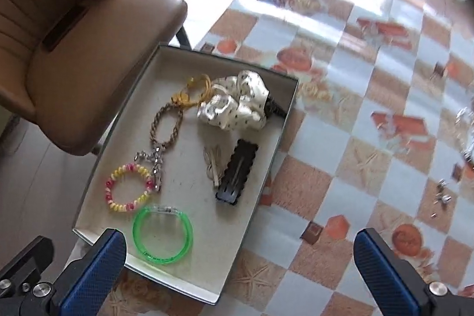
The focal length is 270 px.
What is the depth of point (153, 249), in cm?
31.6
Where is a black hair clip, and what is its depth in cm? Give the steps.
Position in the image: (237, 170)
Opposite edges: (224, 202), (248, 141)
Span in the image = sqrt((248 - 224)**2 + (202 - 141)**2) = 66 px
Actual span ~ 8.0 cm
Distance = focal length * actual span / span in the image = 270 * 8.0 / 66 = 32.7 cm
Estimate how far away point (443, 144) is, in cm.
32.5
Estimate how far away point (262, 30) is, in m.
0.40
